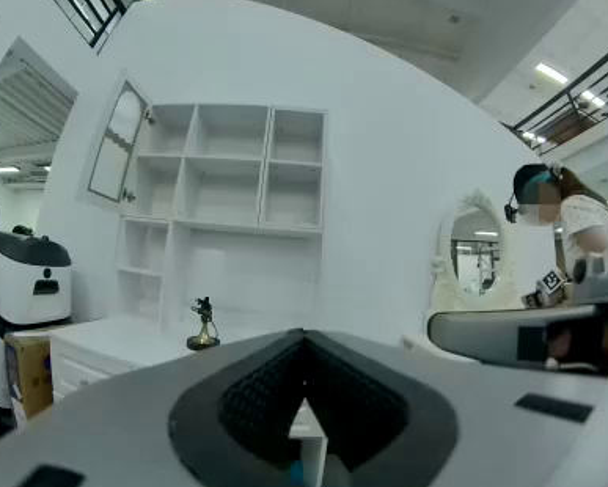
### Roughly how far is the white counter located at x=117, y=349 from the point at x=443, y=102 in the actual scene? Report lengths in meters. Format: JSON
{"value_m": 2.318}

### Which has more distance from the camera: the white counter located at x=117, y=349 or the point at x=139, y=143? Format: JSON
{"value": "point at x=139, y=143"}

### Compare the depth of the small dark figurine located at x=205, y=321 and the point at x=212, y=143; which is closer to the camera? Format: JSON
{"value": "small dark figurine located at x=205, y=321"}

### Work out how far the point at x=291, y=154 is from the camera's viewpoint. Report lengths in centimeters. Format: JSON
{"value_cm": 130.1}

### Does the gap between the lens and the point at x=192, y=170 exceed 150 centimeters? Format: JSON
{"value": false}

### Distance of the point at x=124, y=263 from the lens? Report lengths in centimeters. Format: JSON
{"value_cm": 102.4}

